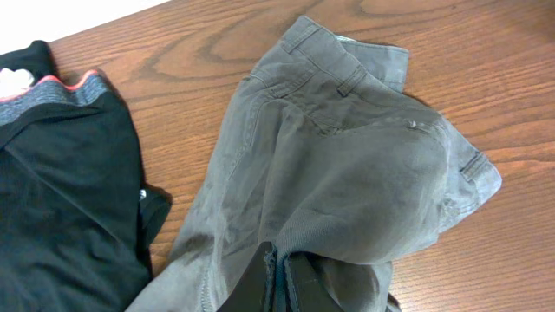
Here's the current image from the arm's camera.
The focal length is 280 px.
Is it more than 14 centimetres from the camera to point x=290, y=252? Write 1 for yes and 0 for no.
0
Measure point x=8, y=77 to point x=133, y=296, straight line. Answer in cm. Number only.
33.6
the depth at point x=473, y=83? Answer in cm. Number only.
31.9
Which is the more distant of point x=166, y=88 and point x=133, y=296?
point x=166, y=88
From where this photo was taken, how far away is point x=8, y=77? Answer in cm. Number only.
37.5
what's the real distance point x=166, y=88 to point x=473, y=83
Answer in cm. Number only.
37.7
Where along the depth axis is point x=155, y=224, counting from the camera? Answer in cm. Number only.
33.8
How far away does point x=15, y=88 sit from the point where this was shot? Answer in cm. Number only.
36.9
